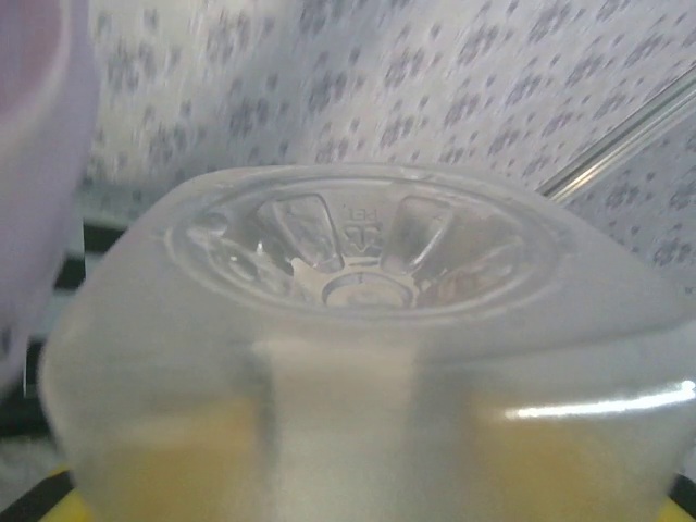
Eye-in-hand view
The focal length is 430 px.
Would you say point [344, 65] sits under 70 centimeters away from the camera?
yes

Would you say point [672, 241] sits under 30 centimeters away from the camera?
no

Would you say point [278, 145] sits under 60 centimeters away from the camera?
yes

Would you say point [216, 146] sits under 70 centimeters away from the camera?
yes

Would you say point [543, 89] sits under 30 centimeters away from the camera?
no

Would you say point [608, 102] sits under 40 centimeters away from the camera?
no

